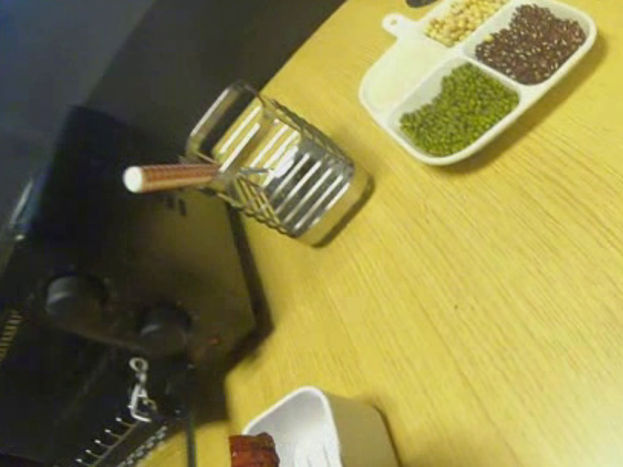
(1) How far does the camera sit from the spot at pixel (195, 437)? Answer in a sentence.
Solution: Measured from the camera, the spot at pixel (195, 437) is 34 cm away.
(2) Of the spot at pixel (274, 71) and the spot at pixel (534, 190), which sits deeper in the scene? Answer in a sentence.
Solution: Of the spot at pixel (274, 71) and the spot at pixel (534, 190), the one with the larger depth is the spot at pixel (274, 71).
(3) From where the camera stands, is the spot at pixel (516, 181) or the spot at pixel (435, 189) closer? Answer in a sentence.
Solution: Of the spot at pixel (516, 181) and the spot at pixel (435, 189), nearest the camera position is the spot at pixel (516, 181).
(4) farther from camera: the spot at pixel (28, 305) or the spot at pixel (415, 20)? Answer in a sentence.
Solution: Of the spot at pixel (28, 305) and the spot at pixel (415, 20), the one farther from the camera is the spot at pixel (415, 20).
(5) distance from the spot at pixel (195, 437) to the spot at pixel (274, 71)? Answer in a sentence.
Solution: A string stretched from the spot at pixel (195, 437) to the spot at pixel (274, 71) would measure 46 cm.
(6) What's the length of the vector from the spot at pixel (534, 190) to the spot at pixel (435, 189)? Answer in a sentence.
Solution: In the real scene, the spot at pixel (534, 190) and the spot at pixel (435, 189) are separated by 7 cm, point to point.
